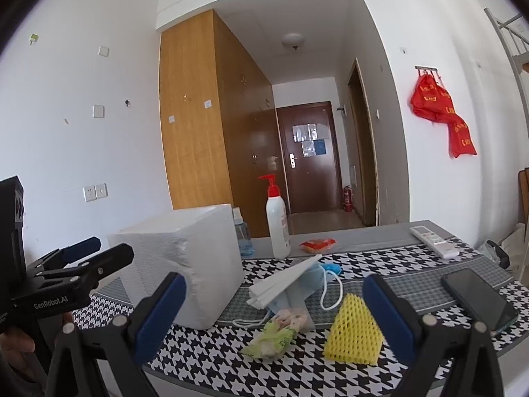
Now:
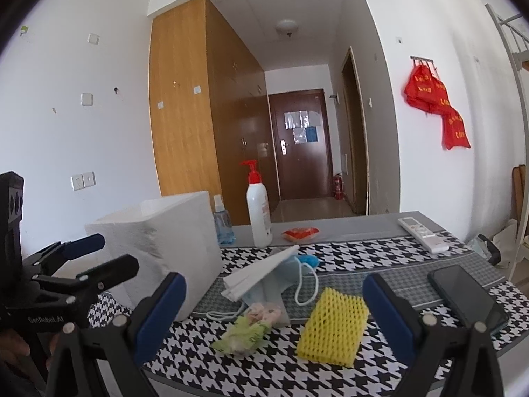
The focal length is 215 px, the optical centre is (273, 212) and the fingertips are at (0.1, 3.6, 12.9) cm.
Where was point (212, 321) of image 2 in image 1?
[238, 329]
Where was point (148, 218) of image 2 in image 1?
[178, 229]
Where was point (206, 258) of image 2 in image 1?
[230, 268]
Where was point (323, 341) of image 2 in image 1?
[348, 343]
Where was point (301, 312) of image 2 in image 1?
[324, 317]
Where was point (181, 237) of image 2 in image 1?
[208, 248]
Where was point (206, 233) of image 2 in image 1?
[230, 245]
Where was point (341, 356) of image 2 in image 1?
[366, 355]
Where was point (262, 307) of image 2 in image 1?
[289, 313]
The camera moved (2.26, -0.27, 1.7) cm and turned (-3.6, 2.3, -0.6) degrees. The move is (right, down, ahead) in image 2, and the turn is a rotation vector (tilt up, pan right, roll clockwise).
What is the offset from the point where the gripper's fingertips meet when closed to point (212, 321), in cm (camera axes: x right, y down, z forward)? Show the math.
Match in image 1: (238, 329)
Lens distortion: too large to triangulate
Depth ≈ 26.9 cm
Right of the camera ≈ -8.7 cm
Down from the camera ≈ 15.5 cm
From the fingertips = (right, down, depth) - fingertips = (-8.7, 15.5, 26.9) - (0.1, 3.6, 12.9) = (-8.8, 11.9, 14.0) cm
Between the fingers? no
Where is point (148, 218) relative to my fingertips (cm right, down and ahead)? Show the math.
Match in image 1: (178, 229)
Lens distortion: too large to triangulate
Depth ≈ 22.9 cm
Right of the camera ≈ -15.2 cm
Down from the camera ≈ 0.7 cm
From the fingertips = (right, down, depth) - fingertips = (-15.2, 0.7, 22.9) - (0.1, 3.6, 12.9) = (-15.3, -2.9, 10.0) cm
Between the fingers? no
